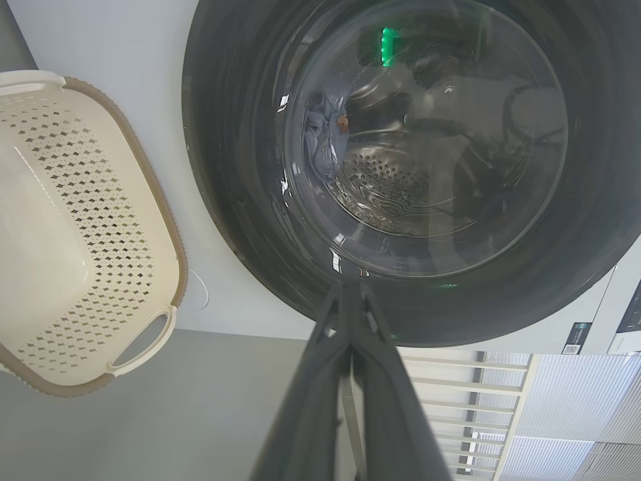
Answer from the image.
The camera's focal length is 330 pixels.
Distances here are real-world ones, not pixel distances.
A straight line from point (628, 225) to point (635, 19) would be 7in long.
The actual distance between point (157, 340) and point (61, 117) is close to 10in.
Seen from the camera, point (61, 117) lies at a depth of 14in.
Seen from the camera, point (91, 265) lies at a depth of 19in.
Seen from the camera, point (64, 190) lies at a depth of 17in.
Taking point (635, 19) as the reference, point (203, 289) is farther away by 13in.
